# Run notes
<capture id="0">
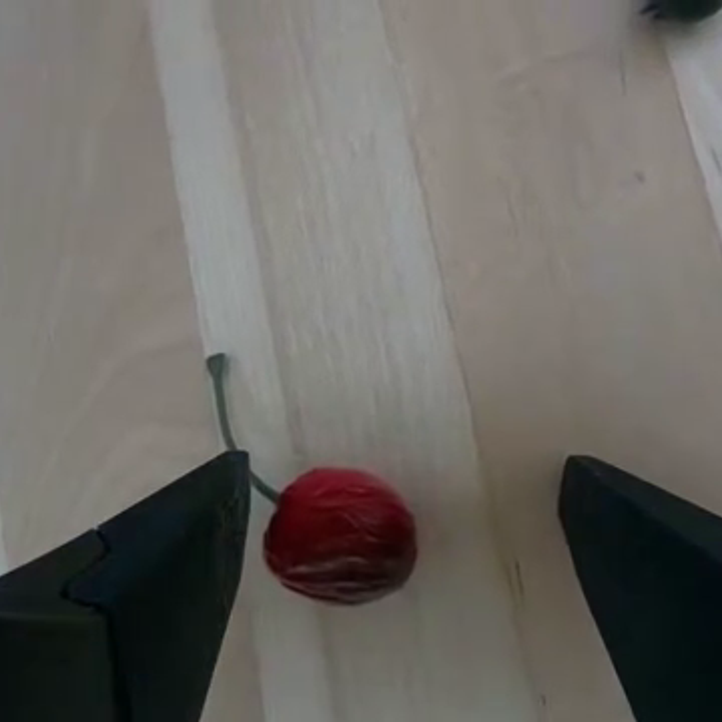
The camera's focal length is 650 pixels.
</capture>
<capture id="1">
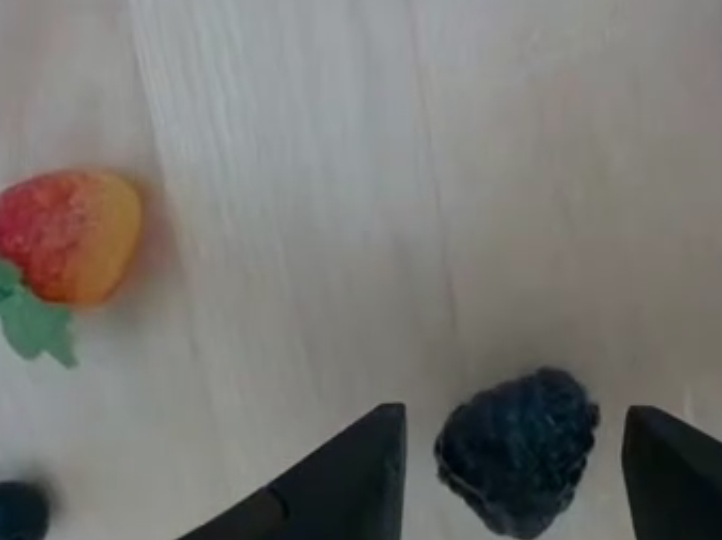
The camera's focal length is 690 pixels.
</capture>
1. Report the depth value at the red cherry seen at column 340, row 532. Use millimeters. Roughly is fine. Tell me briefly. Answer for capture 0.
About 100 millimeters.
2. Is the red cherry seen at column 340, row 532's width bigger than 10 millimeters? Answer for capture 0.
Yes
